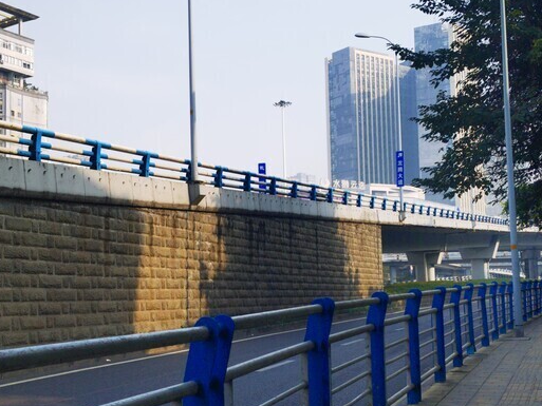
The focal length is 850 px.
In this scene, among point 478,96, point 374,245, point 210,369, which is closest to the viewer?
point 210,369

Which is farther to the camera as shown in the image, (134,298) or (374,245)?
(374,245)

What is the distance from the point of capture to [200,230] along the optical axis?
23.5 metres

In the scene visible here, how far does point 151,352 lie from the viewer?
18.6 meters

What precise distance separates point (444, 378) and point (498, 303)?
30.6 feet

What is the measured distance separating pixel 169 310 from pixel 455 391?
12.2m

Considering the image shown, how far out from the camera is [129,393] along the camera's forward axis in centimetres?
1058

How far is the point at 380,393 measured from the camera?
7.64 metres

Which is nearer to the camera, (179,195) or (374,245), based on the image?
(179,195)

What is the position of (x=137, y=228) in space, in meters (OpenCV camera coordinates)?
(-3.23, 0.62, 20.45)

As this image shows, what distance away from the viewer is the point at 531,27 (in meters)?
27.4

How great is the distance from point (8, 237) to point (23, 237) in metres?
0.42

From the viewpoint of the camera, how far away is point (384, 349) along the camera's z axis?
746cm

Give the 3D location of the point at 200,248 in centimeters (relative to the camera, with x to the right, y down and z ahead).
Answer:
(-197, 126, 2350)

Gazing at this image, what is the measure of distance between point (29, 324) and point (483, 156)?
67.8 ft

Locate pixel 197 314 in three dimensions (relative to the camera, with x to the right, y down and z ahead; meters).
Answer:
(-2.04, 3.09, 23.31)

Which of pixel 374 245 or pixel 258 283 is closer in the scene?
pixel 258 283

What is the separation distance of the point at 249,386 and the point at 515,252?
1203 cm

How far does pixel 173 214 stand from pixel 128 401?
19150 mm

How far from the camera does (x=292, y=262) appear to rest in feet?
97.5

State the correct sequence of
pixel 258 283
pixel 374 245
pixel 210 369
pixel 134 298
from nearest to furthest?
pixel 210 369 < pixel 134 298 < pixel 258 283 < pixel 374 245

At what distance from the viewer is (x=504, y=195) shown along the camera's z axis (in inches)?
1328

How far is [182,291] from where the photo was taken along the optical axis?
73.6 ft
